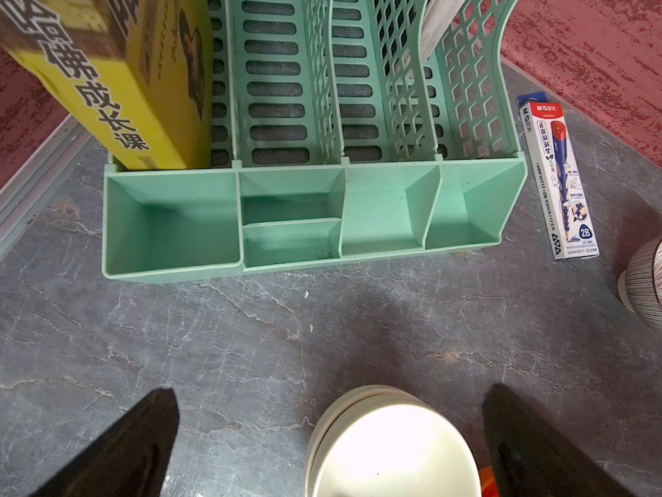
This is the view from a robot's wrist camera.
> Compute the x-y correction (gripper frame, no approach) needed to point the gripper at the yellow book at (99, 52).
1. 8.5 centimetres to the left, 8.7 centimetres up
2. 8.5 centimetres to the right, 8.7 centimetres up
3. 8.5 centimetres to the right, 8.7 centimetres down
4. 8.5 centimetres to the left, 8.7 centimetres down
1
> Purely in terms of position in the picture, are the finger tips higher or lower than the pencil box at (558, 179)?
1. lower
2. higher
1
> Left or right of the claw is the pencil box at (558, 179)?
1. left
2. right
2
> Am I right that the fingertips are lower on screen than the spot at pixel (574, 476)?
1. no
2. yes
1
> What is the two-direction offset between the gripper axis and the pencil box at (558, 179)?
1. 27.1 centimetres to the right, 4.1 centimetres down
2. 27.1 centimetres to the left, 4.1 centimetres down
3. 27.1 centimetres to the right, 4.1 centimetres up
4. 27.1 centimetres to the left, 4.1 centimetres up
1
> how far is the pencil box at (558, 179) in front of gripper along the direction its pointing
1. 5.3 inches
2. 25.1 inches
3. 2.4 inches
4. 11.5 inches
4
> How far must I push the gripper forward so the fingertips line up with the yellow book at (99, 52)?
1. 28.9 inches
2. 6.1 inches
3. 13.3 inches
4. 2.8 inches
4
